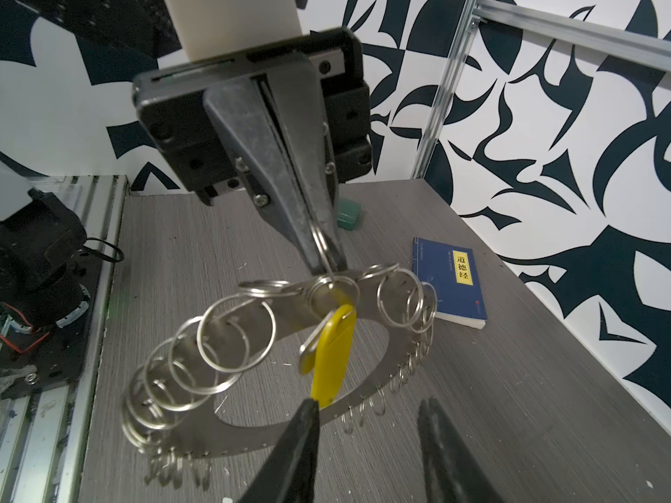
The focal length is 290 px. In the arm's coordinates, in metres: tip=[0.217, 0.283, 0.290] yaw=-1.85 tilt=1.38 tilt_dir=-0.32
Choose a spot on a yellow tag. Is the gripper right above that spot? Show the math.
Yellow tag: at (337, 333)
Going straight down, the gripper lands: below the picture
Error right in the picture ≈ -0.014 m
Error up in the picture ≈ 0.019 m
Picture right, in the arm's axes = (cos(yaw), sin(yaw)) = (cos(-1.85), sin(-1.85)) = (-0.276, -0.961)
Picture up, in the arm's axes = (-sin(yaw), cos(yaw)) = (0.961, -0.276)
Move = error right · picture right + error up · picture up = -0.014 · (-0.276, -0.961) + 0.019 · (0.961, -0.276) = (0.022, 0.008) m
New position = tip + move = (0.217, 0.283) + (0.022, 0.008) = (0.239, 0.291) m
Distance to move = √(0.022² + 0.008²) = 0.023 m
Lined up (within 0.02 m)? 0.023 ≥ 0.02, so no
